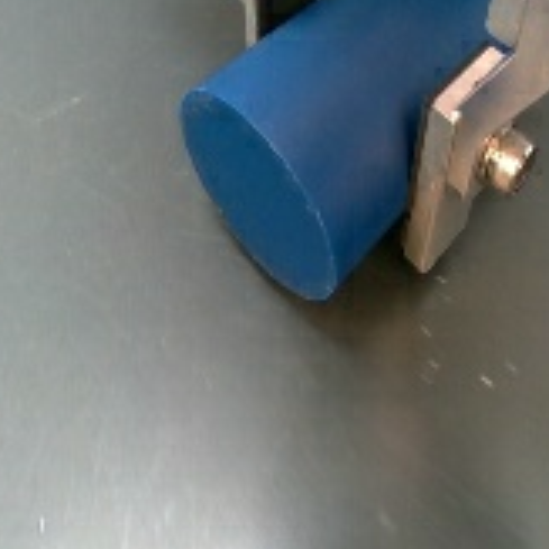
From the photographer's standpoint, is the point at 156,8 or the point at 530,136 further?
the point at 156,8

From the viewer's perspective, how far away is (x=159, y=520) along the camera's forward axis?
11.4 cm

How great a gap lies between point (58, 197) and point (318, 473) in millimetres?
94

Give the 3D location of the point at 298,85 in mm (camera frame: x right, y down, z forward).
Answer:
(6, -32, 120)

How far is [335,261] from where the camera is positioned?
0.119m

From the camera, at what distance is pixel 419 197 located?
0.124m

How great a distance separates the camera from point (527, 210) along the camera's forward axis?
0.489 ft

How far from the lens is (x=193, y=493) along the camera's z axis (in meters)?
0.116

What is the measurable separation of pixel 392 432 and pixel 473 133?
0.054 m

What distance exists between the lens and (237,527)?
11.3 cm

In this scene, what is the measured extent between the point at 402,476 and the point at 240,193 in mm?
65

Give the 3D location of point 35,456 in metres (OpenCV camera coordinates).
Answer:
(-0.052, 0.030, 0.121)

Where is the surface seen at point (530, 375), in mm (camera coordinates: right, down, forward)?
(63, 19, 126)

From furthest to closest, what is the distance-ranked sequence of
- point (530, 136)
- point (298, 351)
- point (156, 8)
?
point (156, 8) > point (530, 136) > point (298, 351)

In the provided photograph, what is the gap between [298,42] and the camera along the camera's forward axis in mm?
130

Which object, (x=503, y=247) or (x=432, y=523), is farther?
(x=503, y=247)

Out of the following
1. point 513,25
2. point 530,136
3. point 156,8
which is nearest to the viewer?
point 513,25

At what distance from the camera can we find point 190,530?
113mm

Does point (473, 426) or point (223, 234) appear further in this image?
point (223, 234)

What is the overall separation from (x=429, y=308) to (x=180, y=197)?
2.89 inches

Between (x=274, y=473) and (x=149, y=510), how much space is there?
0.027 metres

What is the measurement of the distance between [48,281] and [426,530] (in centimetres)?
10.4

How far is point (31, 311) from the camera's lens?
13.8cm
